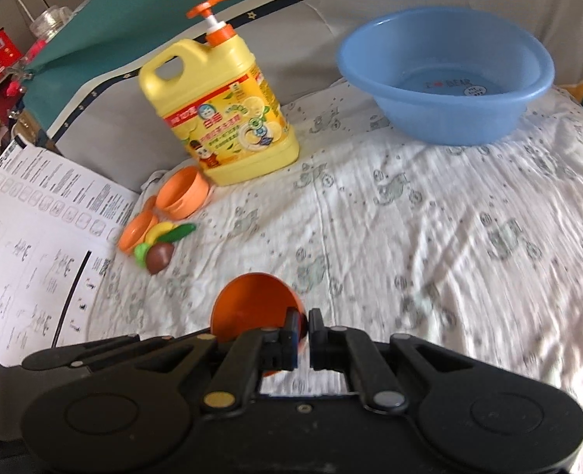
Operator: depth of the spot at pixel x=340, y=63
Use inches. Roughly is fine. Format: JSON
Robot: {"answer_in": 12}
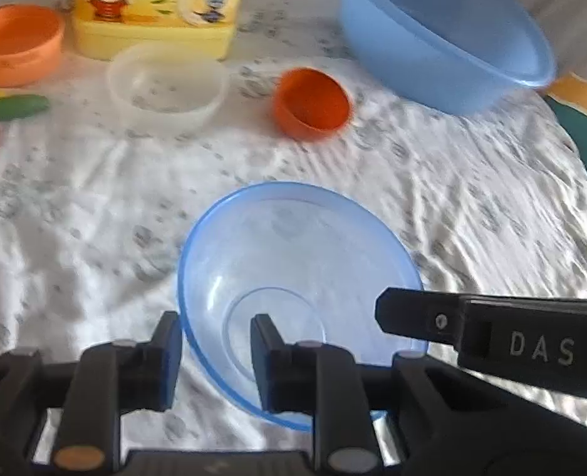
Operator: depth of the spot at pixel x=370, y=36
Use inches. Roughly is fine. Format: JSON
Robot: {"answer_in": 17}
